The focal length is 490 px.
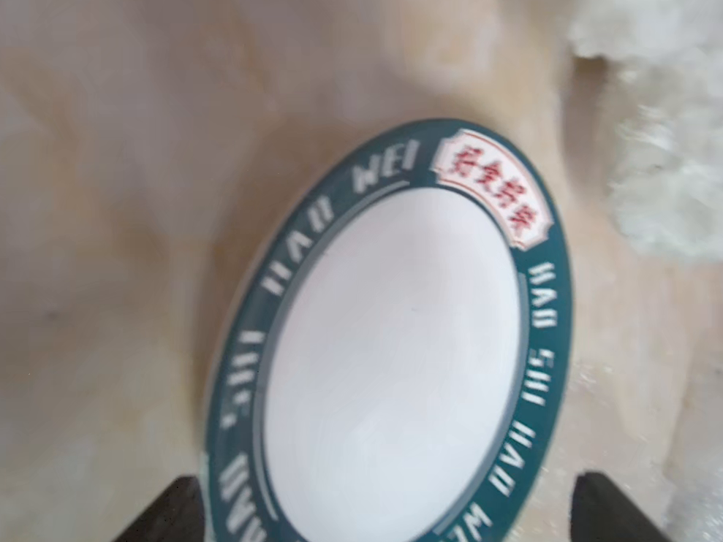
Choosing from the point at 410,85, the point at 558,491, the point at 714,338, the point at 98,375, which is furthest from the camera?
the point at 714,338

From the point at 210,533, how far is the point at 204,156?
100mm

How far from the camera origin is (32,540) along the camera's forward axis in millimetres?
136

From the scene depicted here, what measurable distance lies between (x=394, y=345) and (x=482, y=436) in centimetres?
7.8

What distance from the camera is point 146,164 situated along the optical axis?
0.438ft

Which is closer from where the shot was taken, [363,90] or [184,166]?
[184,166]

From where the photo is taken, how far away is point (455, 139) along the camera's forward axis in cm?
18.2

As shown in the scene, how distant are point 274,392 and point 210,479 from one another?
0.028 metres

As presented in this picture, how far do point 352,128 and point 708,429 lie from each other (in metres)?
0.437

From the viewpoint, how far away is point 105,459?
0.468 feet

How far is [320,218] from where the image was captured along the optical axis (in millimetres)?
153

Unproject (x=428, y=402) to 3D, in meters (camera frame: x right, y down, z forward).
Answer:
(0.028, 0.050, 0.209)

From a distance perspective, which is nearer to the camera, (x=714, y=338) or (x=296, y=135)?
(x=296, y=135)

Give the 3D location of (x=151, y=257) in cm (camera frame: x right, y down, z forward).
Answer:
(-5.7, -0.4, 13.9)

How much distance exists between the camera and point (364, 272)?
0.175 m

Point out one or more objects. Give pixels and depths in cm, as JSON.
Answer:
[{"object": "dinner plate", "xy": [388, 388], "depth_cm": 19.3}]

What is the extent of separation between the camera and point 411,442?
0.205 m

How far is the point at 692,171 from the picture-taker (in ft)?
0.627
